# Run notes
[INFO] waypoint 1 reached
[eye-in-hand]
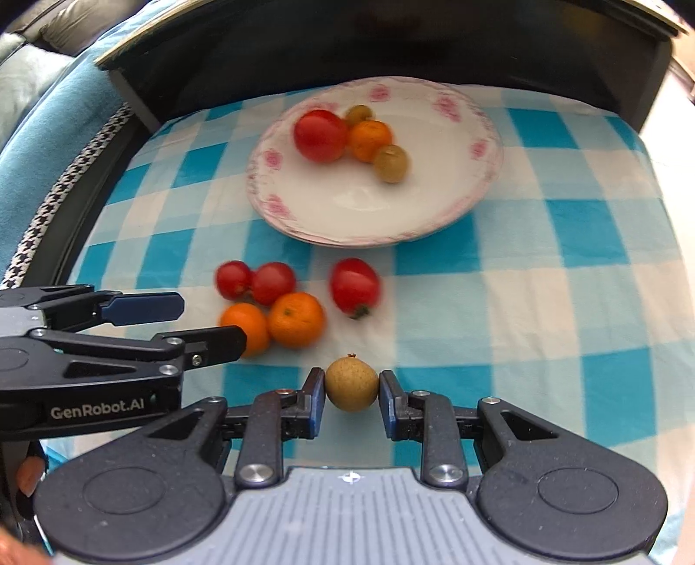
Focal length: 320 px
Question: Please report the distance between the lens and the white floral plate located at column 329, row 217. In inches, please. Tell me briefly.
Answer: Roughly 8.4 inches from the viewpoint.

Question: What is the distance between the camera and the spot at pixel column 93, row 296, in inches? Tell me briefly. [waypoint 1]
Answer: The spot at pixel column 93, row 296 sits about 5.1 inches away.

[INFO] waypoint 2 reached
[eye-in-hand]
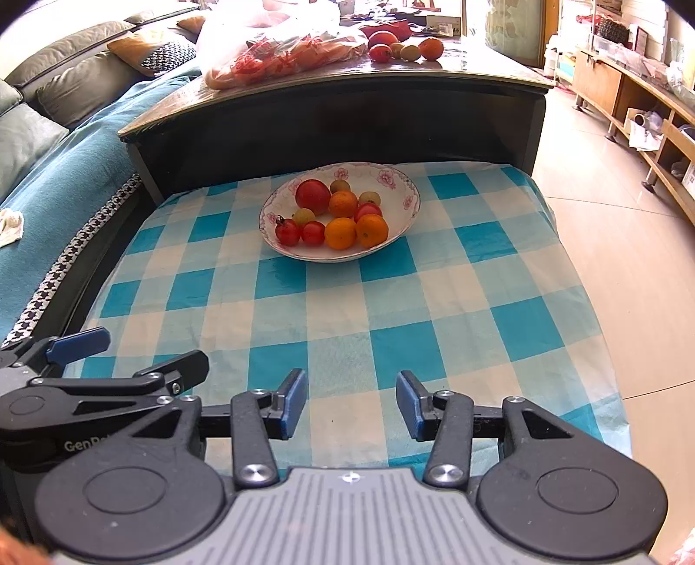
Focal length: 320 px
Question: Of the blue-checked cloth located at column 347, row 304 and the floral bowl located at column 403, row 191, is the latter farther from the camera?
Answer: Yes

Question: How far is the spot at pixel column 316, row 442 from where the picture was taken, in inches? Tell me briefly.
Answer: Looks like 8.9 inches.

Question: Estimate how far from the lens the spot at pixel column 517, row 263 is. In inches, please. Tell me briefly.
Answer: The spot at pixel column 517, row 263 sits about 11.5 inches away.

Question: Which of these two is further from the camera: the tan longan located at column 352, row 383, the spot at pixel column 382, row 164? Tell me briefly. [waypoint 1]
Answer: I'd go with the spot at pixel column 382, row 164.

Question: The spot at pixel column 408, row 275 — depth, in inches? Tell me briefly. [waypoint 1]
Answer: That's 7.6 inches.

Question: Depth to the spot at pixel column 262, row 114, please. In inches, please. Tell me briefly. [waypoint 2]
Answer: The camera is 14.4 inches from the spot at pixel column 262, row 114.

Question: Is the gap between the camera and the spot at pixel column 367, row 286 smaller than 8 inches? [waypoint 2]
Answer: No

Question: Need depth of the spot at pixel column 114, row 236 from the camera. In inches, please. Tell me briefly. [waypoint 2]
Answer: It's 17.2 inches away.

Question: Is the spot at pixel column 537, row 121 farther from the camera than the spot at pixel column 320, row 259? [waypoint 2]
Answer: Yes

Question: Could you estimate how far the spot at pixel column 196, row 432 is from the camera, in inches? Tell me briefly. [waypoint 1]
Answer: Depth: 2.7 inches.

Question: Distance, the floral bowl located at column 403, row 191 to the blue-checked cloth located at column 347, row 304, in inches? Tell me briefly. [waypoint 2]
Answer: Straight line: 6.1 inches.

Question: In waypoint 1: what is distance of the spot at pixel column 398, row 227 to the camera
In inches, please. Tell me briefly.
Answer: About 7.7 inches.

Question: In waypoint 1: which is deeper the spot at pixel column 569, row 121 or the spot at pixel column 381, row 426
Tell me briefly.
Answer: That's the spot at pixel column 569, row 121.

